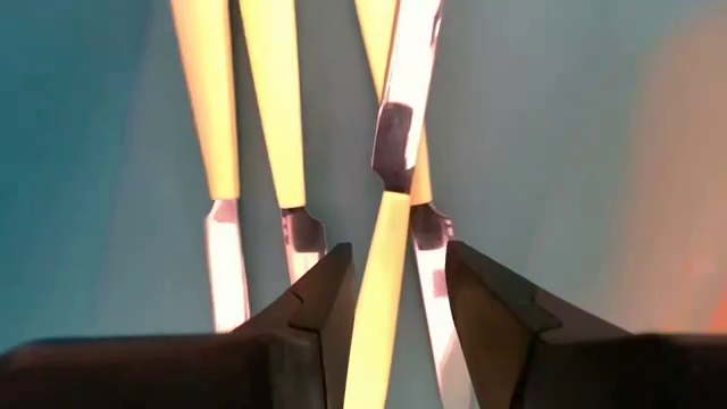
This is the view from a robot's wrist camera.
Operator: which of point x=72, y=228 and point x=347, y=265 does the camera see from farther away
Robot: Point x=72, y=228
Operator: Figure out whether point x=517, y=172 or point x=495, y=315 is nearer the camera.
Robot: Point x=495, y=315
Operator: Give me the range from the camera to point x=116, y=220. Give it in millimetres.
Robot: 146 mm
